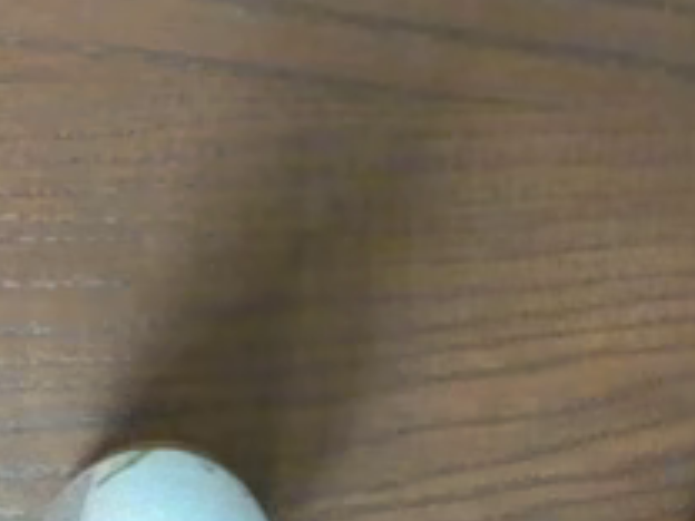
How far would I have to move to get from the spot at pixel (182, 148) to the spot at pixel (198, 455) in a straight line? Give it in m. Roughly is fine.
0.07m
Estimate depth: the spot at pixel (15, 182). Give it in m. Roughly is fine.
0.24m
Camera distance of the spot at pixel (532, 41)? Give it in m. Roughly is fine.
0.26m
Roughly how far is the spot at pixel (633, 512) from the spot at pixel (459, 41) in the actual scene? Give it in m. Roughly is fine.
0.12m
